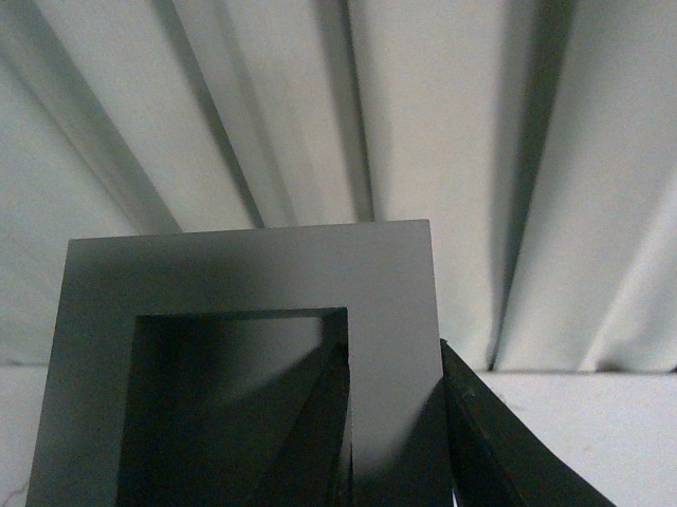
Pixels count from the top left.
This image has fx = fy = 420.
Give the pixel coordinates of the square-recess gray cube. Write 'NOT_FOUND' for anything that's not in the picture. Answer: column 255, row 275
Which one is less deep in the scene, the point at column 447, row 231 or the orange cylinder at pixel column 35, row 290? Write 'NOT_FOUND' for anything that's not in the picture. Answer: NOT_FOUND
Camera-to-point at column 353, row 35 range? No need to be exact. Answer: about 201 millimetres
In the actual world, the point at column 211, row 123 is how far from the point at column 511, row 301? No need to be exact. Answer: about 281 millimetres
